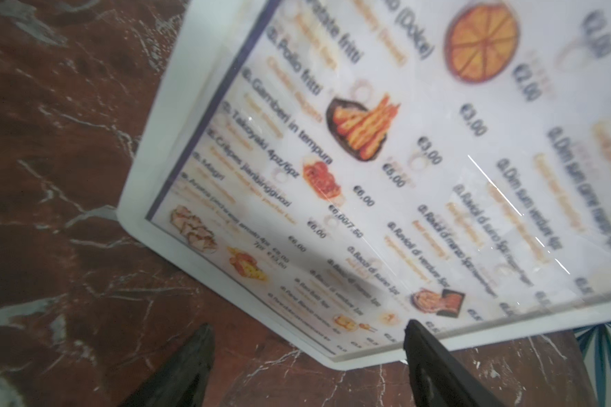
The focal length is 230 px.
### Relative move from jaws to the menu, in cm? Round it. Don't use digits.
Right three centimetres / up six centimetres / forward one centimetre

